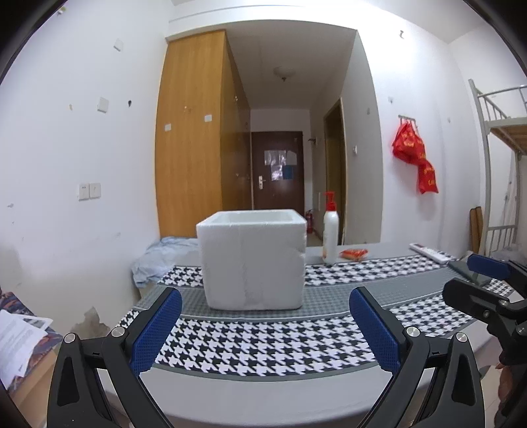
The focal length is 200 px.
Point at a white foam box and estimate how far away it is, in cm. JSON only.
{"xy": [251, 253], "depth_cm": 32.1}
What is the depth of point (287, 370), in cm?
20.9
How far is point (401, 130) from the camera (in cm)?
120.5
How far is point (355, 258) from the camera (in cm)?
54.8
